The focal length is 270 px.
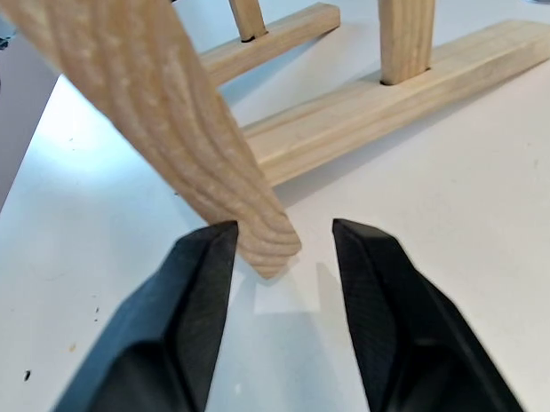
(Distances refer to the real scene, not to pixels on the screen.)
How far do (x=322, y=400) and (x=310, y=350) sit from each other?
1.8 centimetres

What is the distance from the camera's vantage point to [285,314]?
4.90 inches

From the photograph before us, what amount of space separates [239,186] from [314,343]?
0.073 meters

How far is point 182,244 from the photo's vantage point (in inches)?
3.09

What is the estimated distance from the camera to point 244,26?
267 mm

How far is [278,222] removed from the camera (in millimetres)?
121

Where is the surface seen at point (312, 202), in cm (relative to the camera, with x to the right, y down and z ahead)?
(2.2, -0.2, 16.2)

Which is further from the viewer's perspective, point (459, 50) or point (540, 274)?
point (459, 50)

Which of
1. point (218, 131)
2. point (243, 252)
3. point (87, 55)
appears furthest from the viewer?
point (243, 252)

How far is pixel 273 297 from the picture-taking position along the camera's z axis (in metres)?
0.132

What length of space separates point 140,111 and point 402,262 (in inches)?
3.09

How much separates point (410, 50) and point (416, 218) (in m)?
0.091

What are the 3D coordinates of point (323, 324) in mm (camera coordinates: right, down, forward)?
(22, 52, 116)

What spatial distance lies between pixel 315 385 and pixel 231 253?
0.062 m

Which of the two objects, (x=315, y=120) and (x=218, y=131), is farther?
(x=315, y=120)

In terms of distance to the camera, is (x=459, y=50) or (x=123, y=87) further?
(x=459, y=50)

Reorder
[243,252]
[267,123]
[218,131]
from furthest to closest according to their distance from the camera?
[267,123] → [243,252] → [218,131]

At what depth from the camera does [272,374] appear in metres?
0.109

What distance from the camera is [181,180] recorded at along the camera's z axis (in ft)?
0.291

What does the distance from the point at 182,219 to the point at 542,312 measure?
190 mm

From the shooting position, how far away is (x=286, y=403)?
10.1cm

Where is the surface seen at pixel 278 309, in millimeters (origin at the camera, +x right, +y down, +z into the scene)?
(2, 50, 127)

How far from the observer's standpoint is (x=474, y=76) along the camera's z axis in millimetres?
159
